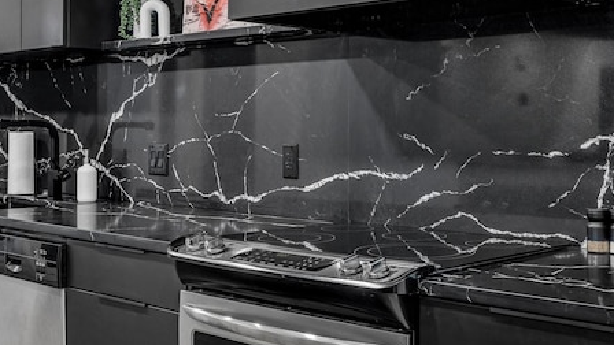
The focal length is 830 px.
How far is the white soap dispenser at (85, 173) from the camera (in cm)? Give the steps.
Edges: (87, 149), (86, 203)
True span ≈ 22.5 cm
Apparent span = √((87 − 86)² + (203 − 149)²) = 54 px
Depth = focal length × true span / apparent span = 830 × 22.5 / 54 = 345.8 cm
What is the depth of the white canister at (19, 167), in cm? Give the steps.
Edges: (21, 130), (21, 196)
True span ≈ 29.6 cm
Apparent span = 196 − 130 = 66 px
Depth = focal length × true span / apparent span = 830 × 29.6 / 66 = 372.2 cm
